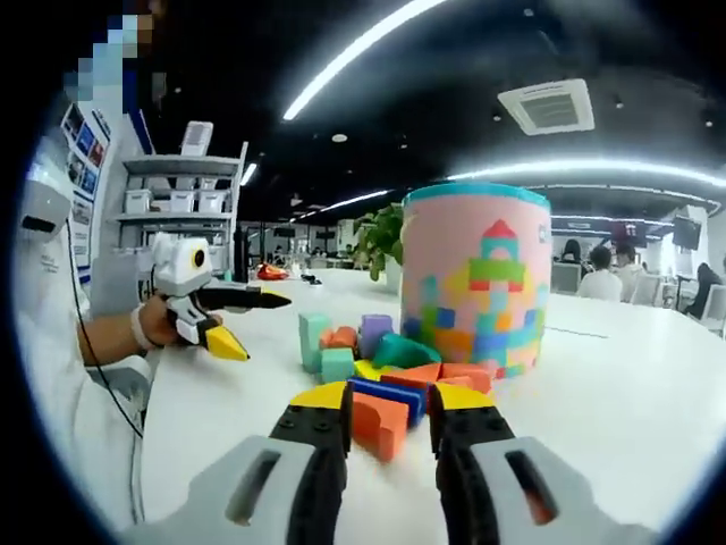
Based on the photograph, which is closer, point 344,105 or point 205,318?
point 205,318

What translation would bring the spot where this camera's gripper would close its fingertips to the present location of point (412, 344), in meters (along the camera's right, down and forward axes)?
(0.019, 0.010, 0.099)

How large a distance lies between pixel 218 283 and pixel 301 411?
11.86 inches

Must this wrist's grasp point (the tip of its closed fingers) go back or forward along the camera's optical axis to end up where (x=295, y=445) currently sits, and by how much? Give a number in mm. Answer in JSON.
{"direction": "back", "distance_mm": 76}

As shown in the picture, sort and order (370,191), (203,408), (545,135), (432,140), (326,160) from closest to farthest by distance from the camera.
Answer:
1. (203,408)
2. (545,135)
3. (432,140)
4. (326,160)
5. (370,191)

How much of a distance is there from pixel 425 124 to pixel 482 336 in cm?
326.1

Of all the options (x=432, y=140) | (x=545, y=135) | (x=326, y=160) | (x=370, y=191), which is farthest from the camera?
(x=370, y=191)

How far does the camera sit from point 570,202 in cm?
408.3

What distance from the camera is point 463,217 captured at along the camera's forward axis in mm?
210

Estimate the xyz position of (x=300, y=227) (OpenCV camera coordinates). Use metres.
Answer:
(-2.061, -1.276, 5.695)

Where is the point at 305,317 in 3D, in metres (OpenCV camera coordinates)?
(-0.076, 0.039, 0.228)

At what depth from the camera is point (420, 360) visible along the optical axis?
21.6 cm

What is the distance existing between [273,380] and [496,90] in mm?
2854

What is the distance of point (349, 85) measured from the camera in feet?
6.37

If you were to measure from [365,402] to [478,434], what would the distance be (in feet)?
0.29

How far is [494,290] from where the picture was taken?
0.21m

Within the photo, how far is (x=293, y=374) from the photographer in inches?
8.78

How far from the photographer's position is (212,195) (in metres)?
1.88

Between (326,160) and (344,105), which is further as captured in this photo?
(326,160)

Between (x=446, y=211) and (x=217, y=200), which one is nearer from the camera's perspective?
(x=446, y=211)

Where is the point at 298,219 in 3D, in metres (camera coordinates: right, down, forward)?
(-2.095, -1.481, 5.669)

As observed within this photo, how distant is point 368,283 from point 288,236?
520.9 centimetres

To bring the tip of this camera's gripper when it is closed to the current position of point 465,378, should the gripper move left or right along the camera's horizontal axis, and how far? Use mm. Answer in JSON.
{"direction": "right", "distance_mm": 57}

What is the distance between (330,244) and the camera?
6090 mm

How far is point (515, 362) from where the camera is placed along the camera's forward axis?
0.21 meters

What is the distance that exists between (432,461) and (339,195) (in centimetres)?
587.5

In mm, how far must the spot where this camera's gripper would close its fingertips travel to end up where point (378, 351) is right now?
94
